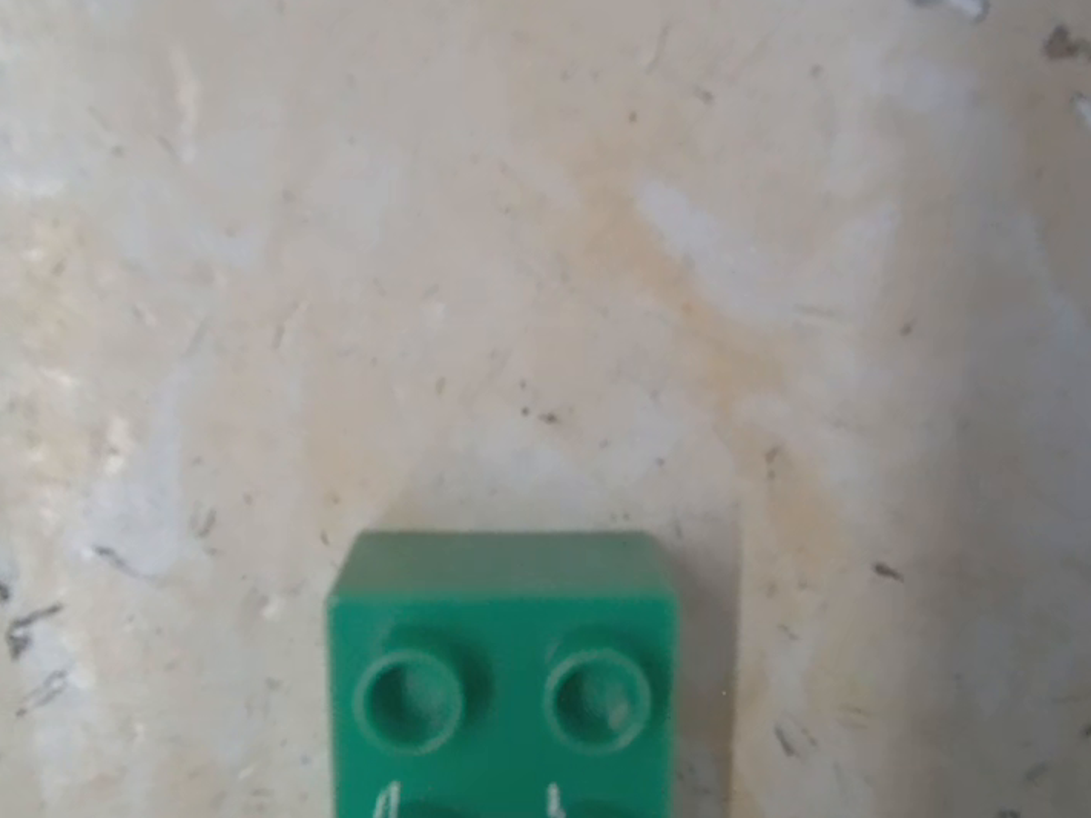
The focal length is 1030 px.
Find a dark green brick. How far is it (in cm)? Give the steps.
Location: (499, 639)
Edges: (333, 760), (672, 760)
Span in pixels = 672 − 333 = 339 px
Real span ≈ 3.0 cm
Depth = focal length × real span / span in pixels = 1030 × 3.0 / 339 = 9.1 cm
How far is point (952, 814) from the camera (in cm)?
11.4
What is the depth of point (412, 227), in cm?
10.2
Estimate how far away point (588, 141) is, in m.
0.100
